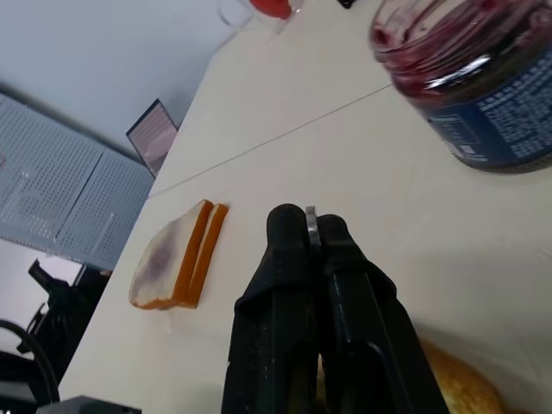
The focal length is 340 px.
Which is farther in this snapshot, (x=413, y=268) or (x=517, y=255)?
(x=413, y=268)

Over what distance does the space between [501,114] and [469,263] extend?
62 mm

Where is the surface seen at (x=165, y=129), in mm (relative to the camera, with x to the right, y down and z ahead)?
(-318, -230, 1002)

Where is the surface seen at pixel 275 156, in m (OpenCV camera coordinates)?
(0.003, -0.049, 0.328)

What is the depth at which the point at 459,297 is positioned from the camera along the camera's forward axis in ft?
0.455

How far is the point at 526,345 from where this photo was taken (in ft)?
0.377

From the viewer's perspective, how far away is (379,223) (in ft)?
0.626

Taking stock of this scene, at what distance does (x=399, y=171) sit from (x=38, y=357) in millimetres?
270

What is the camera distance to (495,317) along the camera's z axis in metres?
0.125

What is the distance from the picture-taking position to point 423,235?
0.543ft

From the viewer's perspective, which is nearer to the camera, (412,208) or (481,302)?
(481,302)

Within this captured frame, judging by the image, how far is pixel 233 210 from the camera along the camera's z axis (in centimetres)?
34.7

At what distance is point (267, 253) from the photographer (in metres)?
0.079

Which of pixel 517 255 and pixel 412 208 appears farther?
pixel 412 208

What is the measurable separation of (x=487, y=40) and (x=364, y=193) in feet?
0.380

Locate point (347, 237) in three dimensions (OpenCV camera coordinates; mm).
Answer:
(18, 7, 84)

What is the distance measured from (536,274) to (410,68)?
88 millimetres

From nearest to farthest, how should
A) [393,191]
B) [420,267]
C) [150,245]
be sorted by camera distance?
[420,267] < [393,191] < [150,245]

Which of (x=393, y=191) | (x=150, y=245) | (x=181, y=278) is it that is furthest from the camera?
(x=150, y=245)

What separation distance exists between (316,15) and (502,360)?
1.385 ft

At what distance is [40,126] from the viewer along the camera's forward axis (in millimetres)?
1343

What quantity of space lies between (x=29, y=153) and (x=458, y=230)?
158.2 cm

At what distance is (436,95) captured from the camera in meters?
0.121
